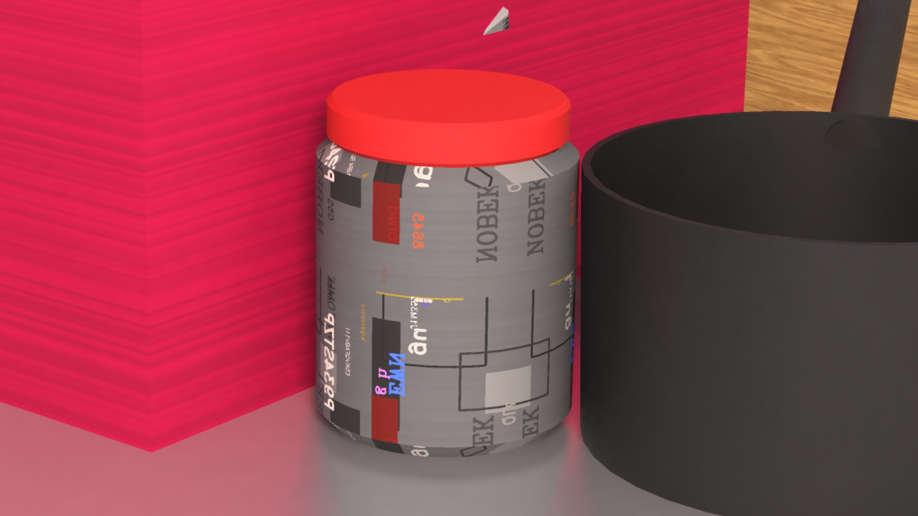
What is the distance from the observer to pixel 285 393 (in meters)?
0.853

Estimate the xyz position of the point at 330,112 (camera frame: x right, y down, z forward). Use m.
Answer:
(-0.043, -0.048, 0.794)

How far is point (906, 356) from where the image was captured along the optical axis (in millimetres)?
731

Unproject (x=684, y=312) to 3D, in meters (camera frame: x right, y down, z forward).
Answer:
(0.071, 0.017, 0.747)

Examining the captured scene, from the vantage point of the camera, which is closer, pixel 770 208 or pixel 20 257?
pixel 20 257

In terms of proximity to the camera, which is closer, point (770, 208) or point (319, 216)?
point (319, 216)

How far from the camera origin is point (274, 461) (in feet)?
2.612

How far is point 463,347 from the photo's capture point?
785 mm

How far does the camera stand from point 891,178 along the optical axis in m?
0.877

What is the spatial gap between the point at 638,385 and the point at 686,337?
0.097 ft

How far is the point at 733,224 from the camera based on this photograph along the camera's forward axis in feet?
2.904

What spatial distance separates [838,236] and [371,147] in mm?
206

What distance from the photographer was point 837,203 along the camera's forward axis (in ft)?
2.903

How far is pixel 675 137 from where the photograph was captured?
864 millimetres

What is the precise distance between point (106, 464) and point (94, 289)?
2.32 inches

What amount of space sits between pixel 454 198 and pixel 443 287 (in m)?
0.030

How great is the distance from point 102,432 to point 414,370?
0.113 metres

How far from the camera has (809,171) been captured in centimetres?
88.3

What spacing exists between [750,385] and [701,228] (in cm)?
5.2

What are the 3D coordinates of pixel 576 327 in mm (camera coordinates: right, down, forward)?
(46, 27, 933)
